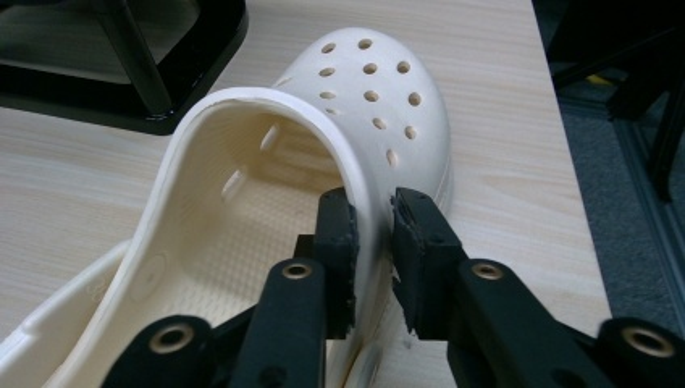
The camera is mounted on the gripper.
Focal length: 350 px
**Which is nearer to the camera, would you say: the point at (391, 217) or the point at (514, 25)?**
The point at (391, 217).

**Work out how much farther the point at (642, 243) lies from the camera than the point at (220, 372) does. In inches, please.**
33.9 in.

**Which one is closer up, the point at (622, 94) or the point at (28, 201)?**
The point at (28, 201).

